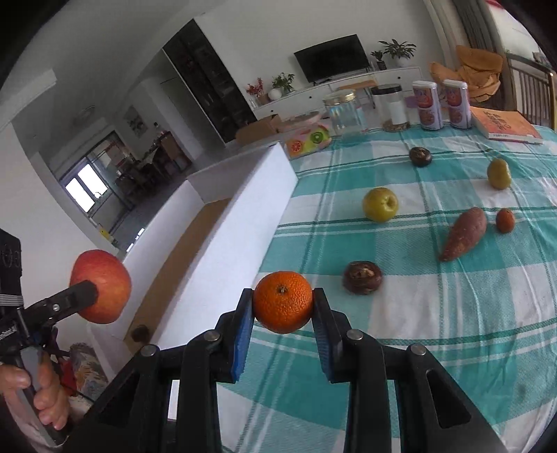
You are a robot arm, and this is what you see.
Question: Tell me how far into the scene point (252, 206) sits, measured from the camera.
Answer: Estimated at 31.7 cm.

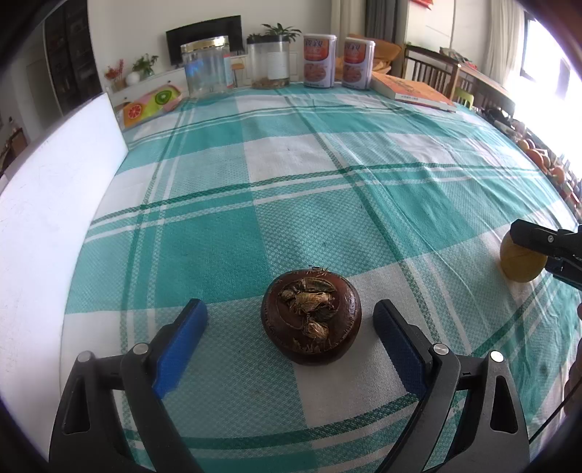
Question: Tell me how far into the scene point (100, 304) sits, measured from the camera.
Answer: Estimated at 11.0 cm.

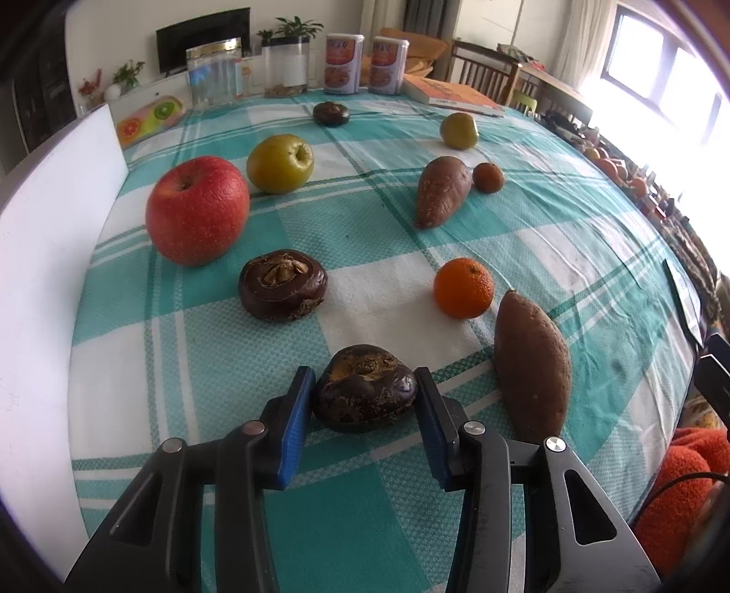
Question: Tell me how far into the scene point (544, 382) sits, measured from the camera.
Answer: Estimated at 10.2 cm.

